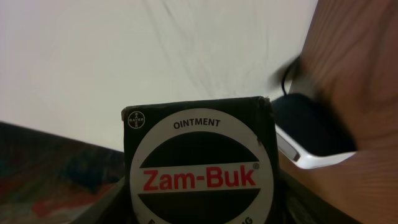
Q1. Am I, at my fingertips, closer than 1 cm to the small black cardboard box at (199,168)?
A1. No.

